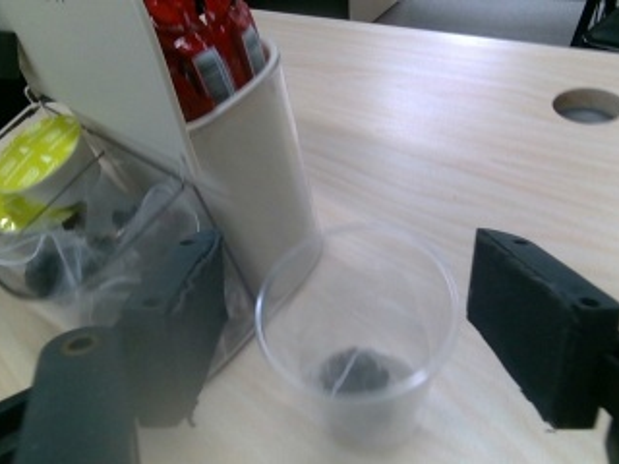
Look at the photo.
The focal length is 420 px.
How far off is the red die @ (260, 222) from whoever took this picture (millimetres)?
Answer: This image doesn't seem to have a red die in it.
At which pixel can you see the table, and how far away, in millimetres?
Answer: (442, 124), 350 mm
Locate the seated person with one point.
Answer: I can't tell, because I don't see any seated person.
